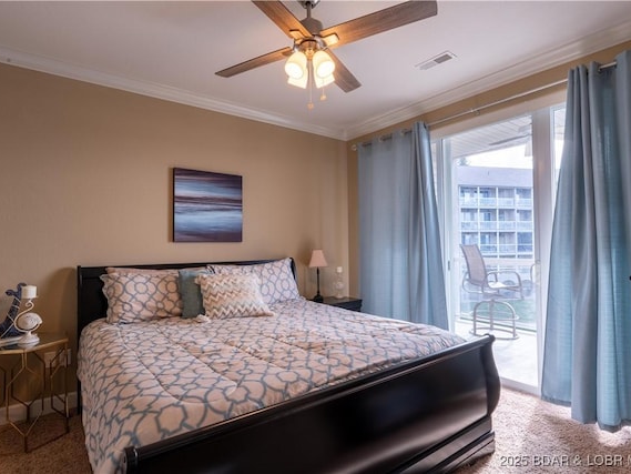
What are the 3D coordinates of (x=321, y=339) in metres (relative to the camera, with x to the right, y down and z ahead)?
(0.03, 0.55, 1.93)

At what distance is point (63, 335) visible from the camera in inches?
92.7

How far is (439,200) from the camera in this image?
3478 mm

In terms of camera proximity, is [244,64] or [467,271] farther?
[467,271]

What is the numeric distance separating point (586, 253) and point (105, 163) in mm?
3536

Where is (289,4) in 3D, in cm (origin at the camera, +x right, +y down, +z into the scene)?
(-15, -131, 202)

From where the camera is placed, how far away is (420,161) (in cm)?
340

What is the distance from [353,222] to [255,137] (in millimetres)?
1540

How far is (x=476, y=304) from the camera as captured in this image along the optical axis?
334cm

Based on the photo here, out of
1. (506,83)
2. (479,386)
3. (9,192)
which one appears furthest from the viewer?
(506,83)

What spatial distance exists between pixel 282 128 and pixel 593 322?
124 inches

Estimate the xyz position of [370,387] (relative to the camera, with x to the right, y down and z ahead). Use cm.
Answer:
(22, 61, 146)

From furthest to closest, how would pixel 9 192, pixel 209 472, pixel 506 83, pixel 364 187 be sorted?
pixel 364 187
pixel 506 83
pixel 9 192
pixel 209 472

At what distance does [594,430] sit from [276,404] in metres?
2.26

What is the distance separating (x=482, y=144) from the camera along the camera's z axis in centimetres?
324

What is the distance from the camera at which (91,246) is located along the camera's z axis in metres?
2.71

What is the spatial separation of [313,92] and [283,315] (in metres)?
2.01

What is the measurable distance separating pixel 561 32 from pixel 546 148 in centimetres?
77

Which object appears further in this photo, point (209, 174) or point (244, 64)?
point (209, 174)

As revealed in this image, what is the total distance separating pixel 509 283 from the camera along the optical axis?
3052mm

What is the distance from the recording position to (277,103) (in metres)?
3.48

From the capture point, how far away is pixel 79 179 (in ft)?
8.79

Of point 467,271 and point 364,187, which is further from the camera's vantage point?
point 364,187
